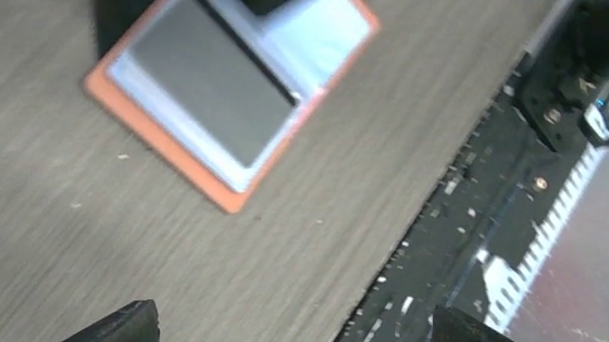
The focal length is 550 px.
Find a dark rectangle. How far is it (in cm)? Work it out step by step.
Pixel: (193, 53)
Edges: (159, 18), (275, 134)
Apparent size = √((275 - 159)² + (134 - 18)²) = 164 px
Actual size ≈ 8.7 cm
Depth = focal length × actual size / apparent size = 550 × 8.7 / 164 = 29.2 cm
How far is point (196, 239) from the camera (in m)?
0.308
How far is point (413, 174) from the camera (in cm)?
38.2
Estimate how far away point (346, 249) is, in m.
0.359
